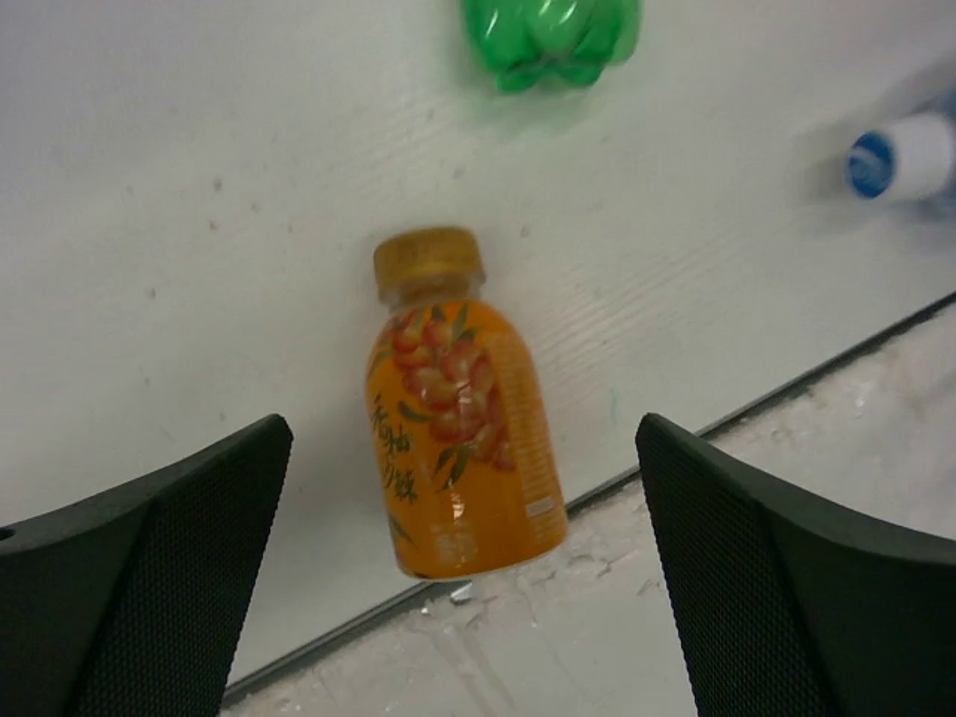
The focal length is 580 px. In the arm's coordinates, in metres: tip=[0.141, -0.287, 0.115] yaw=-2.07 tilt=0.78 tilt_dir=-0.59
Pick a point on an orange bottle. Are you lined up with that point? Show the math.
Orange bottle: at (456, 450)
Where the gripper would land if lowered vertically: (449, 430)
Gap right in the image ≈ 0.002 m
Gap up in the image ≈ -0.007 m
Image right, in the arm's axes = (cos(yaw), sin(yaw)) = (cos(-2.07), sin(-2.07)) = (-0.479, -0.878)
Image up, in the arm's axes = (-sin(yaw), cos(yaw)) = (0.878, -0.479)
Move = gap right × image right + gap up × image up = 0.002 × (-0.479, -0.878) + (-0.007) × (0.878, -0.479) = (-0.007, 0.002) m
Goal = tip + move = (0.141, -0.287) + (-0.007, 0.002) = (0.134, -0.285) m
Distance to move = √((-0.007)² + 0.002²) = 0.007 m
Lined up (within 0.02 m)? 0.007 < 0.02, so yes
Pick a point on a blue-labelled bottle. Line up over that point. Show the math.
Blue-labelled bottle: at (904, 157)
Where the gripper would land if lowered vertically: (449, 430)
Gap right in the image ≈ 0.181 m
Gap up in the image ≈ 0.101 m
Image right, in the arm's axes = (cos(yaw), sin(yaw)) = (cos(-2.07), sin(-2.07)) = (-0.479, -0.878)
Image up, in the arm's axes = (-sin(yaw), cos(yaw)) = (0.878, -0.479)
Move = gap right × image right + gap up × image up = 0.181 × (-0.479, -0.878) + 0.101 × (0.878, -0.479) = (0.002, -0.207) m
Goal = tip + move = (0.141, -0.287) + (0.002, -0.207) = (0.143, -0.494) m
Distance to move = √(0.002² + (-0.207)²) = 0.207 m
Lined up to begin with (within 0.02 m)? 0.207 ≥ 0.02, so no
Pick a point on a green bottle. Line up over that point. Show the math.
Green bottle: at (551, 33)
Where the gripper would land if lowered vertically: (449, 430)
Gap right in the image ≈ 0.033 m
Gap up in the image ≈ 0.128 m
Image right, in the arm's axes = (cos(yaw), sin(yaw)) = (cos(-2.07), sin(-2.07)) = (-0.479, -0.878)
Image up, in the arm's axes = (-sin(yaw), cos(yaw)) = (0.878, -0.479)
Move = gap right × image right + gap up × image up = 0.033 × (-0.479, -0.878) + 0.128 × (0.878, -0.479) = (0.097, -0.090) m
Goal = tip + move = (0.141, -0.287) + (0.097, -0.090) = (0.238, -0.377) m
Distance to move = √(0.097² + (-0.090)²) = 0.132 m
Lined up to begin with (within 0.02 m)? 0.132 ≥ 0.02, so no
